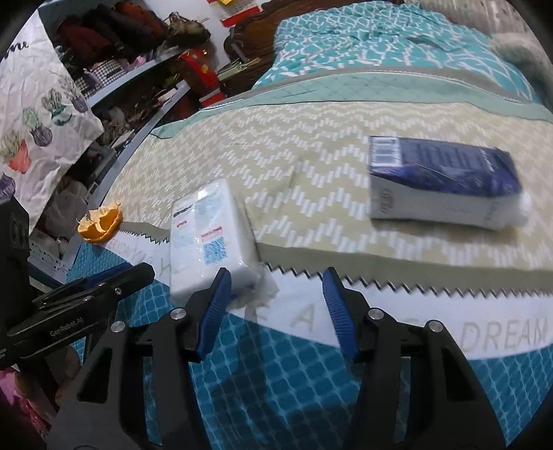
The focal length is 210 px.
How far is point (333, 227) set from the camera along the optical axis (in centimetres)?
15.8

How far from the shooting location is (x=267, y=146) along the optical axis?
0.268 m

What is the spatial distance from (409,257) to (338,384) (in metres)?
0.091

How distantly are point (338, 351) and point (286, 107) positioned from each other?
1.168ft

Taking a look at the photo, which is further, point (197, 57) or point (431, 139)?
point (197, 57)

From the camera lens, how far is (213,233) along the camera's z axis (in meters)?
0.145

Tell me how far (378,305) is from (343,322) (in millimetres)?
51

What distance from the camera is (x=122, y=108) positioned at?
96.9 cm

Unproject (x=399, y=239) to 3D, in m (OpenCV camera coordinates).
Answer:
(0.085, 0.011, 0.131)

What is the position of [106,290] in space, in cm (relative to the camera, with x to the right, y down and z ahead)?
(-11.7, 4.7, 10.7)

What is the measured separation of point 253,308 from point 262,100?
0.384 metres

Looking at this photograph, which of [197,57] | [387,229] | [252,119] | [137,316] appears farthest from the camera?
[197,57]

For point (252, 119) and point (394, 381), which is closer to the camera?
point (394, 381)

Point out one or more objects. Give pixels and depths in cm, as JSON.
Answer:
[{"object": "bed", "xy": [345, 165], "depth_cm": 19.7}, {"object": "white packet", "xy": [207, 239], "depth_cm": 14.4}]

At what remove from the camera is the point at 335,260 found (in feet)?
0.464

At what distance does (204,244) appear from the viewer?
14.2cm

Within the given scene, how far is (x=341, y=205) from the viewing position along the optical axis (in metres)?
0.169

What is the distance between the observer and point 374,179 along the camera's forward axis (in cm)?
11.7
